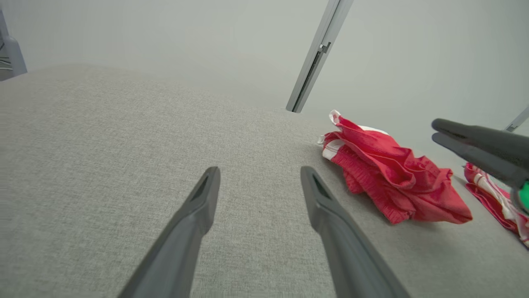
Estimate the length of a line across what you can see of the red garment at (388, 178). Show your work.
Physical size ≈ 19.9 cm
Endpoints: (324, 142), (466, 221)
Size in the image = √((466 - 324)² + (221 - 142)²) = 162 px
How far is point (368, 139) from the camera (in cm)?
24.8
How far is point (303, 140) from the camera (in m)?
0.338
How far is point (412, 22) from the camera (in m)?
0.637
